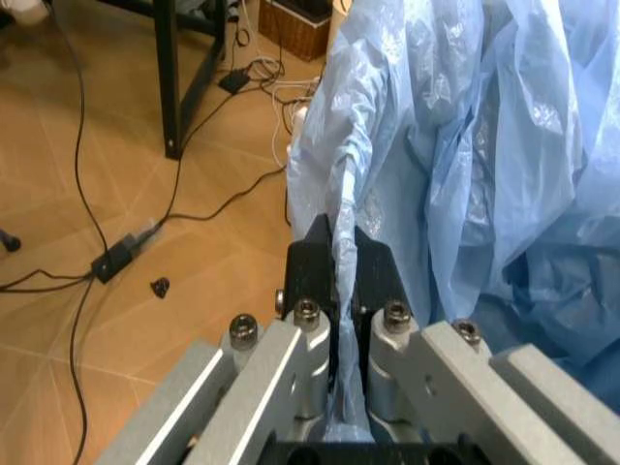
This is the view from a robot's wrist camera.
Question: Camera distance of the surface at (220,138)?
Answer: 1.344 m.

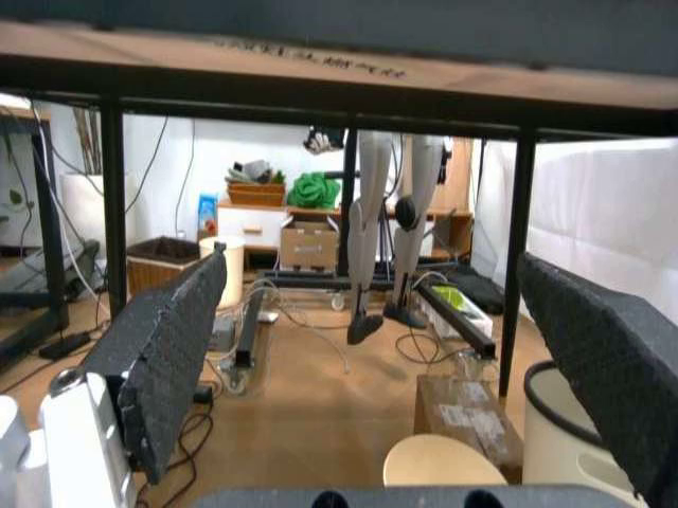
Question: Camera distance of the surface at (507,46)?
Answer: 0.241 m.

